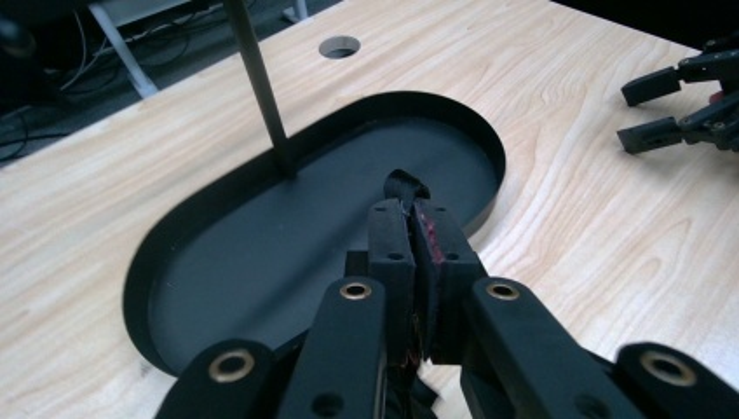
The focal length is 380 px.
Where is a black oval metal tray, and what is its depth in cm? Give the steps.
Pixel: (237, 264)
Edge pixels: (129, 334), (485, 121)
Size in pixels = sqrt((485 - 129)^2 + (334 - 121)^2) = 415 px
True size ≈ 30.0 cm
Depth = focal length * true size / size in pixels = 380 * 30.0 / 415 = 27.5 cm
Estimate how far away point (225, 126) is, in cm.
37.5
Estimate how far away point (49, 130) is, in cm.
136.1
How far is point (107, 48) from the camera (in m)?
1.60
